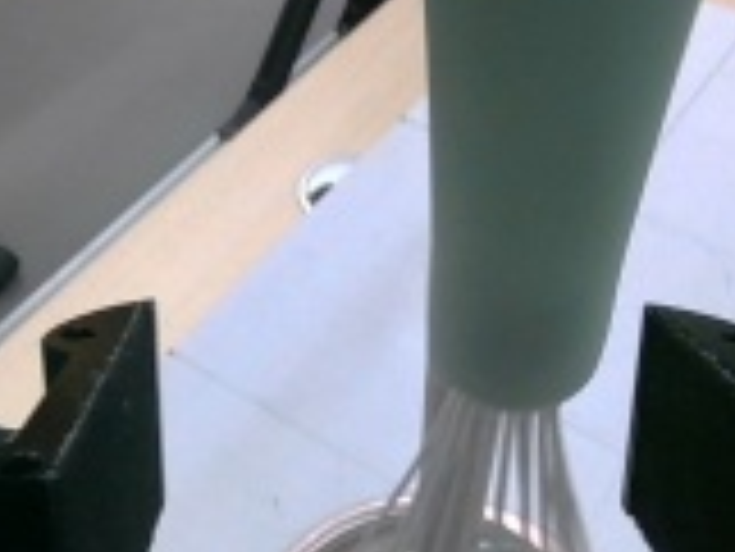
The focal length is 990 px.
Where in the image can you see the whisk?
[568,79]

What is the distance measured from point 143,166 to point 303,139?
3.324ft

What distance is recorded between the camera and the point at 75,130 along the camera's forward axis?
1602 mm

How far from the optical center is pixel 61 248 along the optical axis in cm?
143.1

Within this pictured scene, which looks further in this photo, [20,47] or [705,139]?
[20,47]

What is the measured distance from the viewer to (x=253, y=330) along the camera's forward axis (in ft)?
1.57

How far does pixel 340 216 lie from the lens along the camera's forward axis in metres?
0.53

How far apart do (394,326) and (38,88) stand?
1.37m

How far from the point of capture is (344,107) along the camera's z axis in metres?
0.60

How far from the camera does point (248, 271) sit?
0.51 m

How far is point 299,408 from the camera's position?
0.45 meters

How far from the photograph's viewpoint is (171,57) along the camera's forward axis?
1.72 meters

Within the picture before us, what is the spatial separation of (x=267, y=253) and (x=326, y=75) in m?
0.16

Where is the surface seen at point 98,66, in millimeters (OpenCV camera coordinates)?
(-470, -364, 1715)

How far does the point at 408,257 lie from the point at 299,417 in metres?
0.11

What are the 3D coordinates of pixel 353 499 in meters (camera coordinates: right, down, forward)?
(-0.007, 0.095, 0.417)
